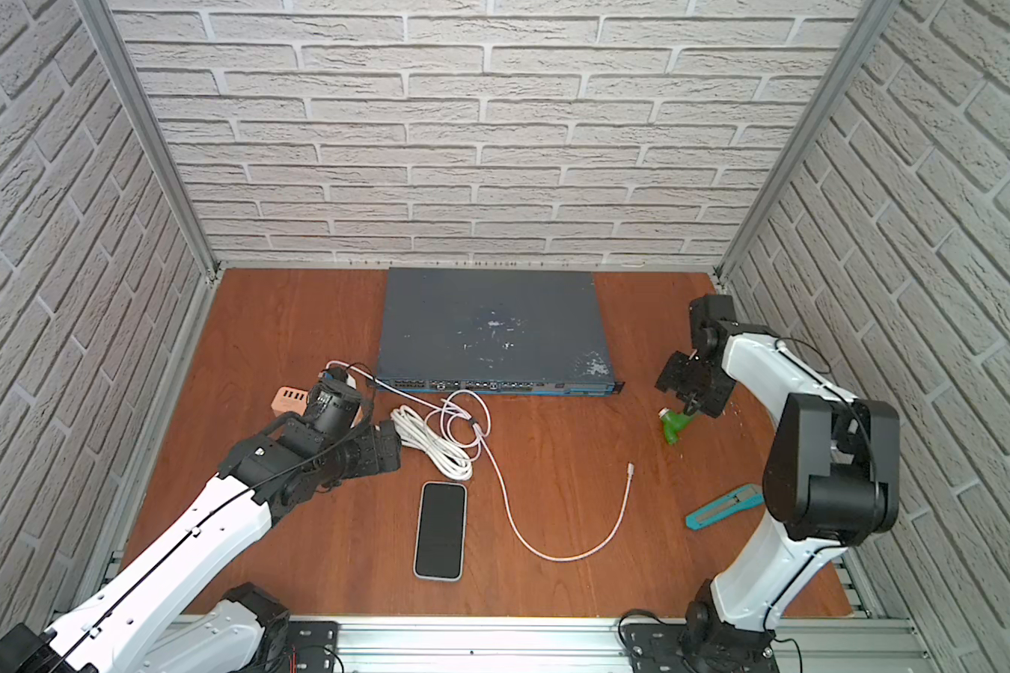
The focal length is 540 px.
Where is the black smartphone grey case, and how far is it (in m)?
(440, 551), 0.836 m
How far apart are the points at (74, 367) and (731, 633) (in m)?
0.96
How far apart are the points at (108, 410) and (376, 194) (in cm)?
62.7
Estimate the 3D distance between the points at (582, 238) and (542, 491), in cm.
57.9
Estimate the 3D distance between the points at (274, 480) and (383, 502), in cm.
39.9
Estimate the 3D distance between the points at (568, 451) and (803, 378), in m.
0.45
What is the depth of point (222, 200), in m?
1.13
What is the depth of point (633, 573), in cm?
83.1
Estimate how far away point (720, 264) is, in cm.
126.0
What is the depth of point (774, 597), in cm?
59.5
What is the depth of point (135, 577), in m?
0.45
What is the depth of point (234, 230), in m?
1.19
